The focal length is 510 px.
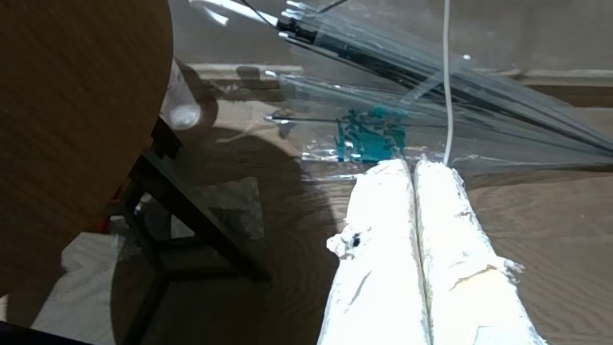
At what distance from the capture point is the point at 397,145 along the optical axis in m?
0.75

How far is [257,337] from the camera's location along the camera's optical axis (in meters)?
0.75

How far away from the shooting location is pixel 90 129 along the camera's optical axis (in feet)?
1.03

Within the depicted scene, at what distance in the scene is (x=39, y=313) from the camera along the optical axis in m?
0.83

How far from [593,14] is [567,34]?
0.162 feet

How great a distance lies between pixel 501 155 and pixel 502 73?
0.470 feet

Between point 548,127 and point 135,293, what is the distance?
676 mm

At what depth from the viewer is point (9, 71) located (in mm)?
256

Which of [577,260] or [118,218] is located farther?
[118,218]

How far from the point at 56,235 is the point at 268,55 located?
0.56m

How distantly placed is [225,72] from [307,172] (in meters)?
0.22

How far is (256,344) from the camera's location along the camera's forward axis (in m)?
0.75

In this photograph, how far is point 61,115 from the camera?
293mm

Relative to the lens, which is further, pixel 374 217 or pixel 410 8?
pixel 410 8

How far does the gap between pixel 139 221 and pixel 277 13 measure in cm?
38.1

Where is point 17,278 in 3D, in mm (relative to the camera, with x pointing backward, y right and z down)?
(-330, -176, 66)

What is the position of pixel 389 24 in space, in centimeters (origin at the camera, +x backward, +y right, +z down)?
(-72.8, 11.8, -20.7)

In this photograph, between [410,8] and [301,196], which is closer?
[410,8]

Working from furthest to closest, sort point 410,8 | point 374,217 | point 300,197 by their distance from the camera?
point 300,197, point 410,8, point 374,217

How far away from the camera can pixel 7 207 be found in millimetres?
291

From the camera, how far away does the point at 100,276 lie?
835 millimetres

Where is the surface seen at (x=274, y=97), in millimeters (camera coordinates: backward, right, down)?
(-918, -54, -127)

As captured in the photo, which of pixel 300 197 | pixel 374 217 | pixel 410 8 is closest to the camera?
pixel 374 217
